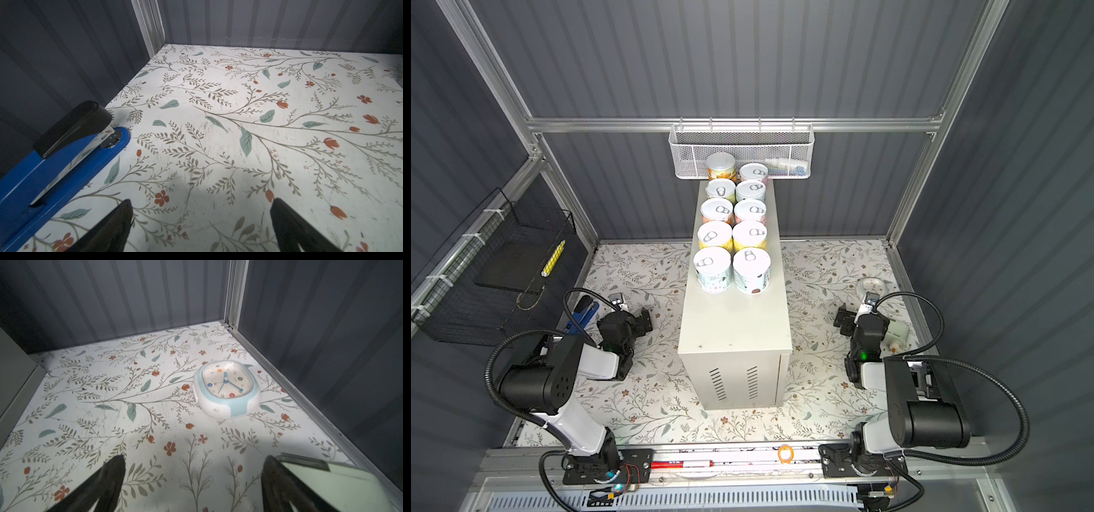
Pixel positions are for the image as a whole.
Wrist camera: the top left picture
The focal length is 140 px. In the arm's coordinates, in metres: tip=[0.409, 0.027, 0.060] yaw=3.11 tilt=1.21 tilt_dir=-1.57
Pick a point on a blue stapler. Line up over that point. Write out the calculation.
Blue stapler: at (65, 141)
Where the gripper would land: (205, 223)
Offset right in the image ≈ -0.128 m
Offset up in the image ≈ 0.056 m
Image right, in the arm's axes = (cos(yaw), sin(yaw)) = (cos(3.11), sin(3.11)) = (-1.000, 0.032)
Image up, in the arm's axes = (-sin(yaw), cos(yaw)) = (-0.032, -1.000)
Move = offset right * image right + offset up * image up = -0.128 * (-1.000, 0.032) + 0.056 * (-0.032, -1.000) = (0.126, -0.060) m
Goal = tip + move = (0.409, 0.027) + (0.126, -0.060) = (0.535, -0.033) m
Distance to move = sqrt(0.126^2 + (-0.060)^2) = 0.140 m
Already lined up (within 0.02 m)? 0.140 >= 0.02, so no
